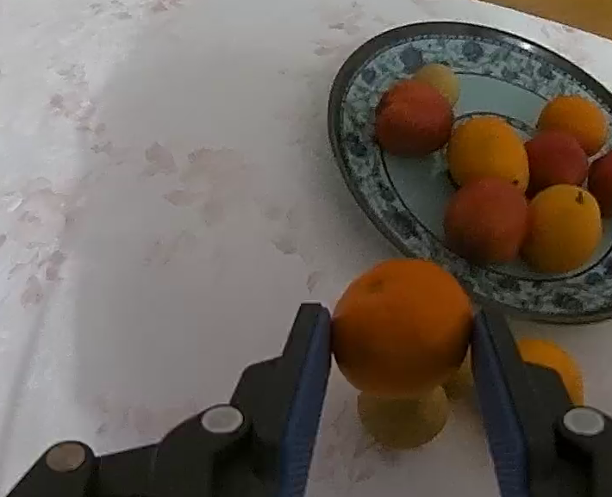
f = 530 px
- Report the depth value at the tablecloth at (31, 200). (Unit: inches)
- 7.5in
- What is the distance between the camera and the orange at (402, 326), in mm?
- 116mm
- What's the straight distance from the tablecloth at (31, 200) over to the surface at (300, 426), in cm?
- 15.6cm
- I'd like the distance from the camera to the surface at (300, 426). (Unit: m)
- 0.088m
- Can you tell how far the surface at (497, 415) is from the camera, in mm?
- 89mm
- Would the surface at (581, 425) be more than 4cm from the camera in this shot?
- yes
